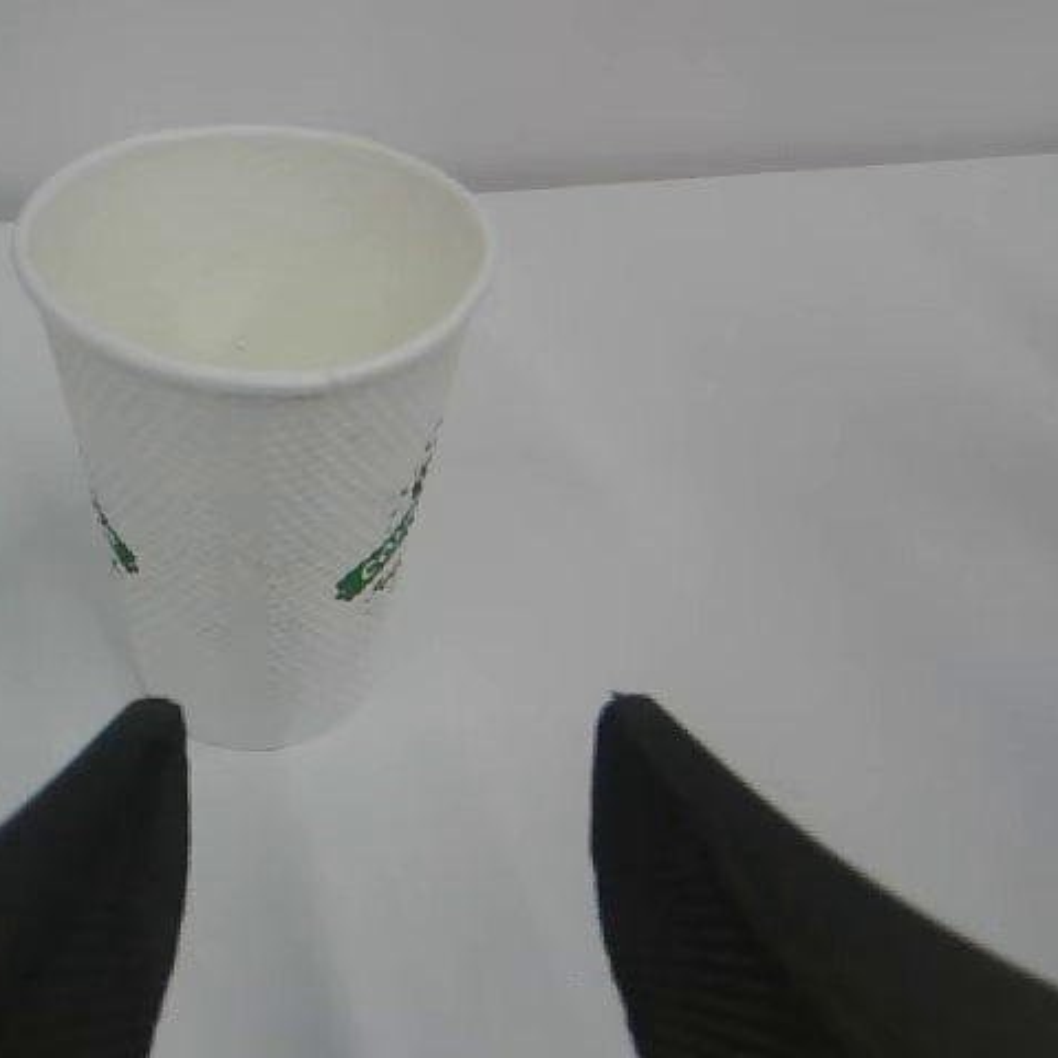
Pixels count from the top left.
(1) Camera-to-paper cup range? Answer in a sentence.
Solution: I'd say 16.4 centimeters.
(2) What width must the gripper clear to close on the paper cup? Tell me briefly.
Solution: Somewhere near 7.1 centimeters.
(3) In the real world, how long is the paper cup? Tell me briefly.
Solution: Approximately 11.1 centimeters.
